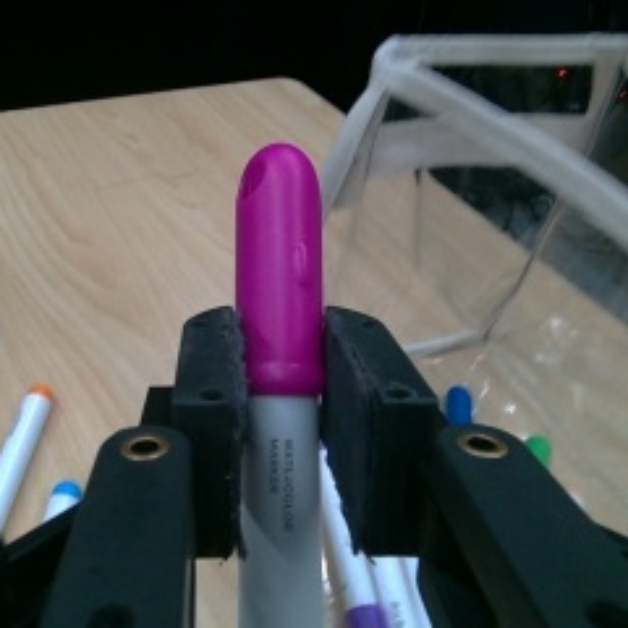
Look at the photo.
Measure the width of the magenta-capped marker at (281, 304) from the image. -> It's about 1.7 centimetres across.
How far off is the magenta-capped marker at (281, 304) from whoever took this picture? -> 10.7 centimetres from the camera.
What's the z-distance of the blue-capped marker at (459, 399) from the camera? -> Roughly 34.1 centimetres from the viewpoint.
